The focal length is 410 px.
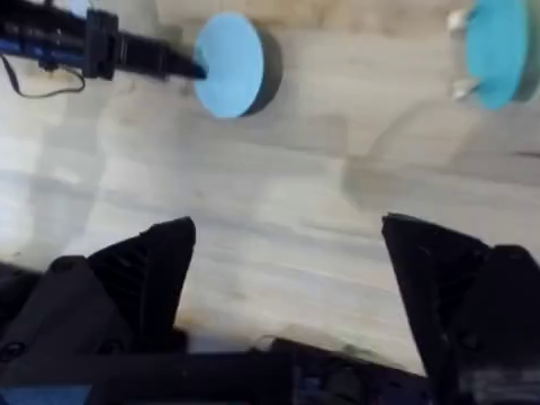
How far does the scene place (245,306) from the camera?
1.765 feet

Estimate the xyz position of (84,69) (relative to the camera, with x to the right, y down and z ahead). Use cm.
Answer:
(-18.1, -13.1, 40.9)

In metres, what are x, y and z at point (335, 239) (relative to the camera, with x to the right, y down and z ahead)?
(0.078, 0.043, 0.484)

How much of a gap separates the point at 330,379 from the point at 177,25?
0.460 meters

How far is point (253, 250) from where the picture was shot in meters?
0.520

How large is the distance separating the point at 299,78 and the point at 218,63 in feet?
0.310

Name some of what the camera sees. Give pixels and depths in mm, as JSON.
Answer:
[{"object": "pale blue plate", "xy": [231, 62], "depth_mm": 465}, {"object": "teal plate", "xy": [497, 51], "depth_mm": 332}]

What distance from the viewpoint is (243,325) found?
0.544m

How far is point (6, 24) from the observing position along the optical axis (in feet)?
1.242

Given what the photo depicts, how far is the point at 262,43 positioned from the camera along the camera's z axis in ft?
1.499

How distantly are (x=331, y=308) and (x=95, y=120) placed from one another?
1.291 feet

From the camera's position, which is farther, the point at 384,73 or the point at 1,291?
the point at 1,291

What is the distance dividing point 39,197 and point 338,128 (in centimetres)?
44.1

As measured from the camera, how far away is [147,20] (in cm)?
51.0

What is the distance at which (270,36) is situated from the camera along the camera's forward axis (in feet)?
1.533

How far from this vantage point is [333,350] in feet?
1.675

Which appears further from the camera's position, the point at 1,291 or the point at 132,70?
the point at 1,291

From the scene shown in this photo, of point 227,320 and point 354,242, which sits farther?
point 227,320
